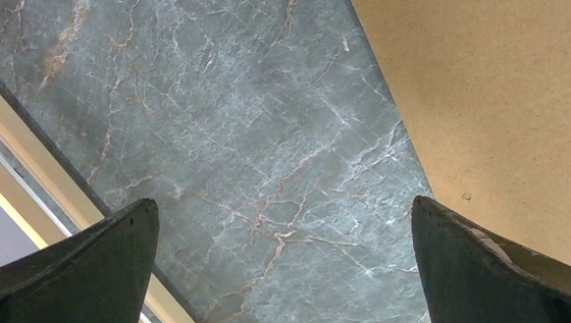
Prompt: So which is further, the point at <472, 16> or the point at <86, 175>?
Response: Looks like the point at <86, 175>.

Prompt: Depth estimate for the point at <257, 311>, please.
Response: It's 29.8 cm away.

Prompt: i need the depth for the point at <315, 216>
Response: About 23.6 cm.

Prompt: What distance separates the point at <187, 221> from the camera?
Response: Roughly 27.6 cm.

